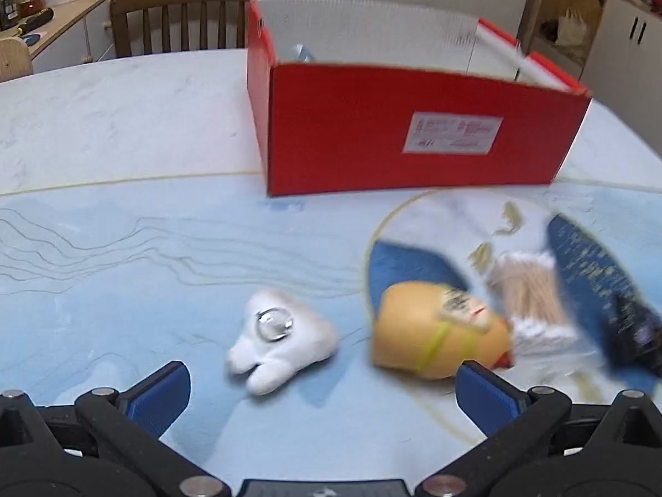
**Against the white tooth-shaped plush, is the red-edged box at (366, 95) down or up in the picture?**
up

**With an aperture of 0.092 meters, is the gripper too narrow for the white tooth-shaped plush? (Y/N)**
N

